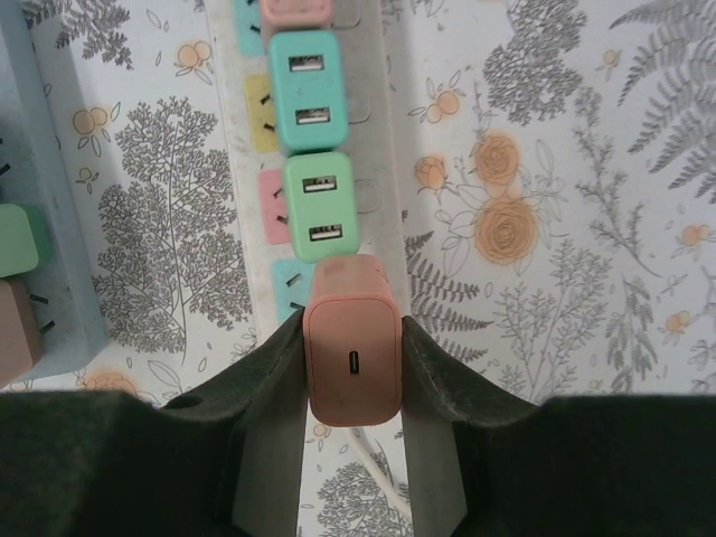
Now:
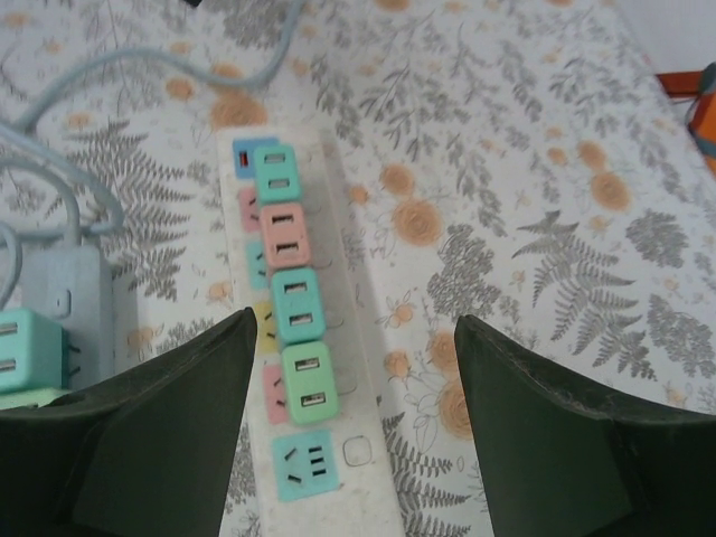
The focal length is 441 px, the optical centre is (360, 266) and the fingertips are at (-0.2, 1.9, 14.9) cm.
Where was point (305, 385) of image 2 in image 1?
[315, 212]
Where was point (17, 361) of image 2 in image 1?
out of view
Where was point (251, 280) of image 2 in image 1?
[239, 39]
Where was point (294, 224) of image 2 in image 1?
out of view
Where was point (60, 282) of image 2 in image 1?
out of view
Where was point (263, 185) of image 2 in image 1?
out of view
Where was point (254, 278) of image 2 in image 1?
[244, 35]
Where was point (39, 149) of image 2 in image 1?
out of view
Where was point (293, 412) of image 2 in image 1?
[298, 245]
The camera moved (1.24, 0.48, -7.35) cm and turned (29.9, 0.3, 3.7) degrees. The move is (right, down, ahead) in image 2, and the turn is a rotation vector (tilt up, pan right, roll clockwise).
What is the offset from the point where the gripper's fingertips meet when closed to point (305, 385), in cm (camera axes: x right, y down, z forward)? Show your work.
In image 1: (315, 212)
Lens distortion: small
Corrected for the turn = (315, 212) rotated by (-29.9, -0.3, -3.7) degrees = (313, 456)
Shift in y = 456 - 385 = 71 px
Pixels from centre = 456 - 266 = 190 px
Depth = (focal length * move down - pixels from centre * move ahead) / shift = (441 * 0.48 - 190 * (-7.35)) / 71 = (211.68 - (-1396.5)) / 71 = 1608.18 / 71 = 22.7 cm
Right of the camera = (x - centre x) * depth / focal length = (305 - 360) * 22.7 / 441 = -2.8 cm
Down from the camera = (y - centre y) * depth / focal length = (385 - 266) * 22.7 / 441 = 6.1 cm
Offset = (right, down, depth) - fingertips = (-2.8, 6.1, 22.7) - (-0.2, 1.9, 14.9) = (-2.6, 4.2, 7.8) cm
Between the fingers? no
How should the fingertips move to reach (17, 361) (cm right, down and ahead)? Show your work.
In image 1: out of view, so can't triangulate
Depth by eye ~ 20.7 cm
Right of the camera ~ -16.3 cm
Down from the camera ~ 4.5 cm
Offset = (right, down, depth) - fingertips = (-16.3, 4.5, 20.7) - (-0.2, 1.9, 14.9) = (-16.1, 2.6, 5.8) cm
Between the fingers? no
